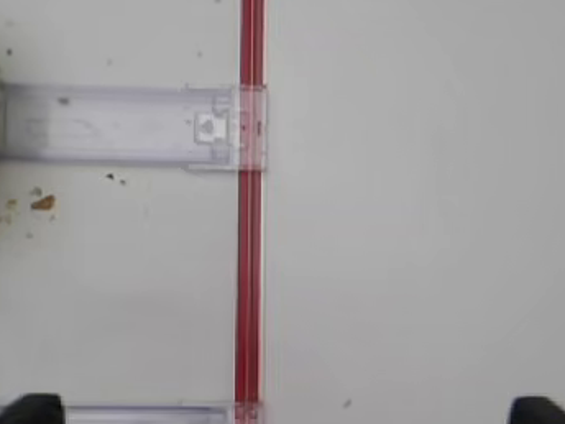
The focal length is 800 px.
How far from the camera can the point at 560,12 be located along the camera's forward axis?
0.372 meters

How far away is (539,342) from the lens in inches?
14.04

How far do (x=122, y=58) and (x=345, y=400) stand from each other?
181 mm

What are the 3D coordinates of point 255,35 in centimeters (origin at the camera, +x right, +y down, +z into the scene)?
(-1.2, -7.9, 36.4)

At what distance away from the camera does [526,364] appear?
0.356m

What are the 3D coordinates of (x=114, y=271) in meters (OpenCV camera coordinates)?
(-0.074, 0.026, 0.350)

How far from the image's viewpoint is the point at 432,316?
0.355m

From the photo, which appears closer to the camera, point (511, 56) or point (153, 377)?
point (153, 377)

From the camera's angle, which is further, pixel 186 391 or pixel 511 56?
pixel 511 56

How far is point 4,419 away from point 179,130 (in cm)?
25.9

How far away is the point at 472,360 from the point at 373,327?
0.046 metres

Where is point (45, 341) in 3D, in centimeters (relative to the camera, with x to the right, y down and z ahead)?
(-10.2, 5.6, 34.6)

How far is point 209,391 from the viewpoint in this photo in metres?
0.347

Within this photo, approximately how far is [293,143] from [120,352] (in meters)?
0.119

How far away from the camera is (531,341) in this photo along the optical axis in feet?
1.170

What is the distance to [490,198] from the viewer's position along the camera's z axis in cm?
36.2

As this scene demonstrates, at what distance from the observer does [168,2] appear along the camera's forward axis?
1.191ft

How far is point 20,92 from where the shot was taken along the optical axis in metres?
0.355

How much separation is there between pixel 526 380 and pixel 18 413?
0.289 m

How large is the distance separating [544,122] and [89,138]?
8.06 inches
